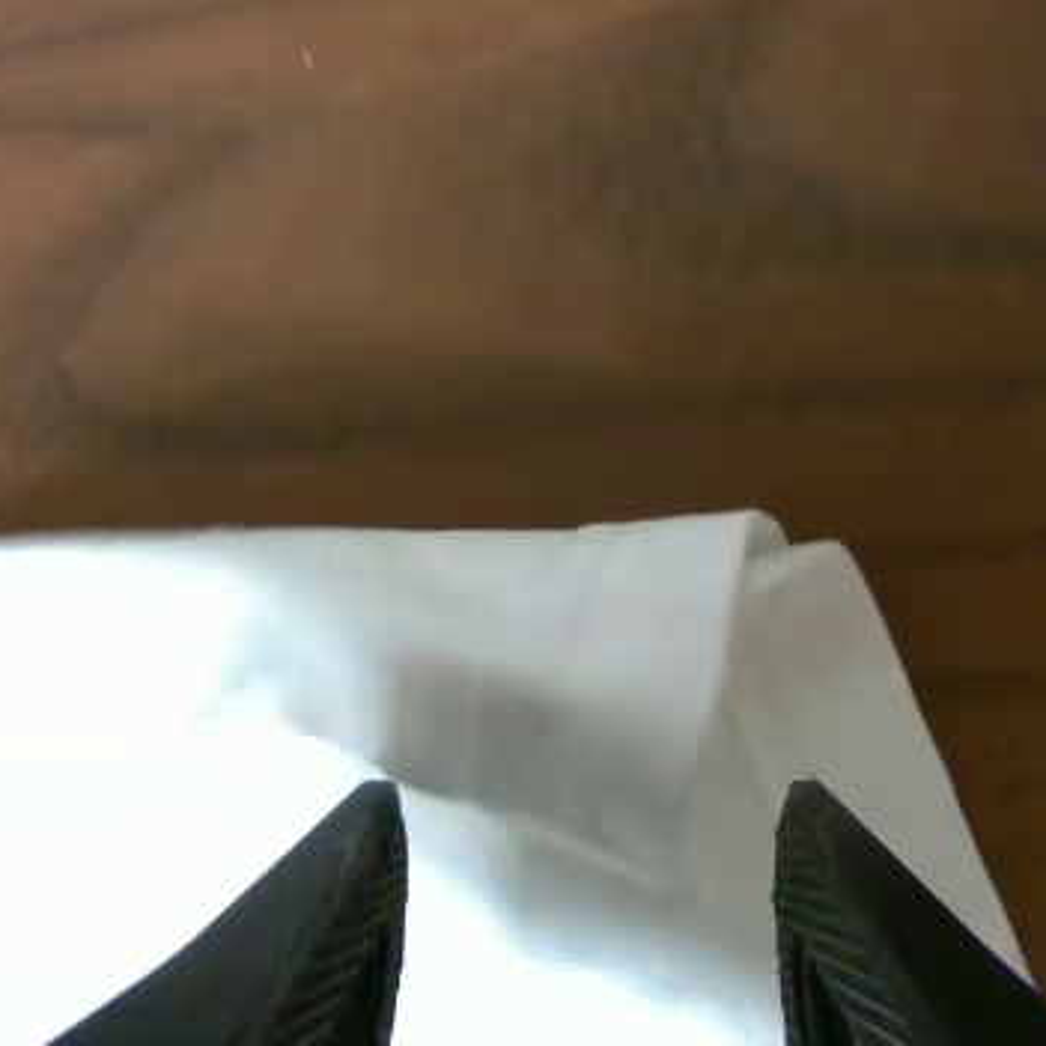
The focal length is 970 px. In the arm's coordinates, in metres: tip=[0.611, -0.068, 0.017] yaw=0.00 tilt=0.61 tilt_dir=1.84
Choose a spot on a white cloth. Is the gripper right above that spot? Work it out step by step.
White cloth: pixel (1, 764)
Where the gripper would land: (624, 823)
Gap right in the image ~ -0.085 m
Gap up in the image ~ 0.005 m
Image right, in the arm's axes = (cos(yaw), sin(yaw)) = (cos(0.00), sin(0.00)) = (1.000, 0.000)
Image up, in the arm's axes = (-sin(yaw), cos(yaw)) = (0.000, 1.000)
Move = gap right * image right + gap up * image up = -0.085 * (1.000, 0.000) + 0.005 * (0.000, 1.000) = (-0.085, 0.005) m
Goal = tip + move = (0.611, -0.068) + (-0.085, 0.005) = (0.526, -0.063) m
Distance to move = sqrt((-0.085)**2 + 0.005**2) = 0.085 m
Lined up (within 0.02 m)? 0.085 >= 0.02, so no
